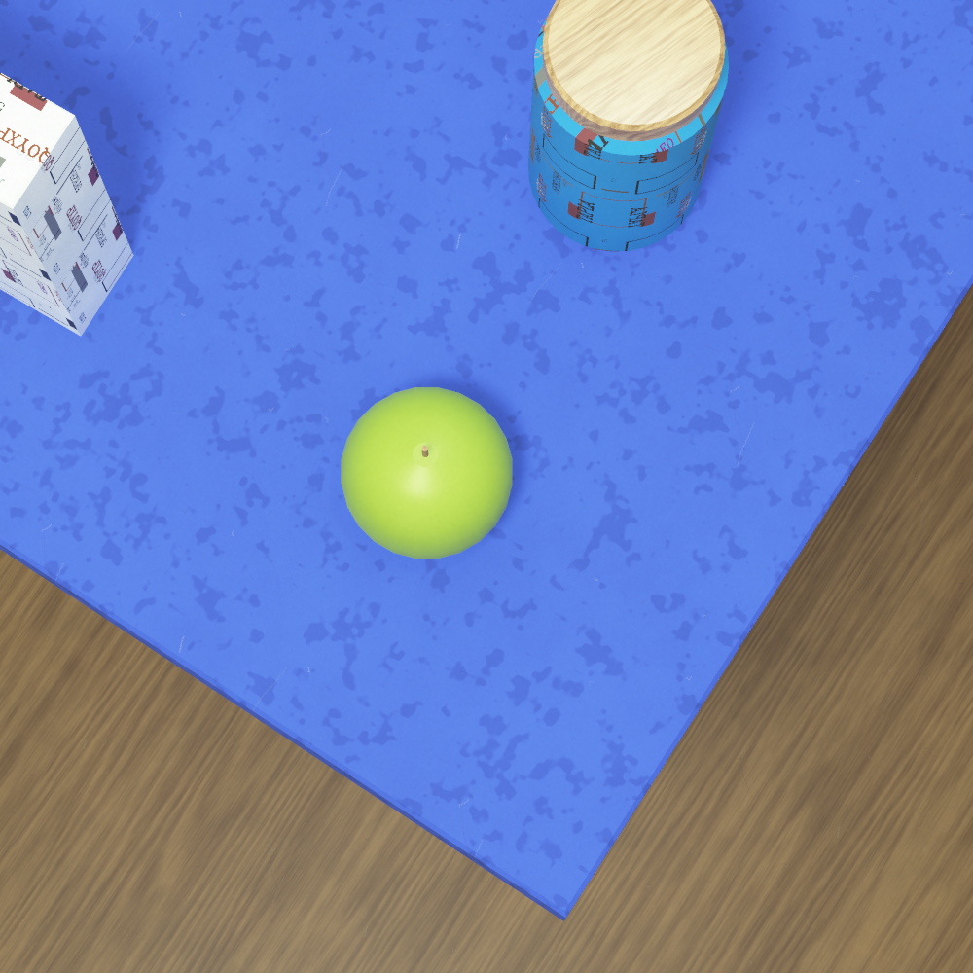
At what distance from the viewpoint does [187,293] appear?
3.732ft

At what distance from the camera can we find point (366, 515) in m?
1.07

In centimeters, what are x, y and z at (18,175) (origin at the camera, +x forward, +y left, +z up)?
(96.8, 17.1, 11.4)

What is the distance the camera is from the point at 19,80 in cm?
115.8

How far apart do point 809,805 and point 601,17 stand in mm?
1078

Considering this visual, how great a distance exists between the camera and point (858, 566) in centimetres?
202.2

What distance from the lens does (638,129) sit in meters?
1.00

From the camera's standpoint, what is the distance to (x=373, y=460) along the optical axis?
106.0 cm

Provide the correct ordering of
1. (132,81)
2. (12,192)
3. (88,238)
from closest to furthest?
1. (12,192)
2. (88,238)
3. (132,81)

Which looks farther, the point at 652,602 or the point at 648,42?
the point at 652,602

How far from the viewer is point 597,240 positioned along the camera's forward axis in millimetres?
1124

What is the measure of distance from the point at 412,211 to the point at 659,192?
129mm

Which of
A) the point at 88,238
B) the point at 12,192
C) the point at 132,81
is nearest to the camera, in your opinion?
the point at 12,192

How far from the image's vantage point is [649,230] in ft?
3.65

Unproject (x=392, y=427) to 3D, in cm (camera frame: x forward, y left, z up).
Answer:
(106.1, 3.8, 2.4)

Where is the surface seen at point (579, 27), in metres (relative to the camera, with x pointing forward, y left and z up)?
(1.007, -0.035, 0.175)

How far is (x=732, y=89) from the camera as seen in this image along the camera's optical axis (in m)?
1.16

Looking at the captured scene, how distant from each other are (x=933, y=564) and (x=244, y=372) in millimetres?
1003

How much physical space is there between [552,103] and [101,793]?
1.08m

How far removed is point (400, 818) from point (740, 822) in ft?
0.84

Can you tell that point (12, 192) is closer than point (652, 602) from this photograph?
Yes

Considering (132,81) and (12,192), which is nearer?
(12,192)

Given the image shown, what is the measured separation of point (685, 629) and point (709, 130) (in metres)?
0.21
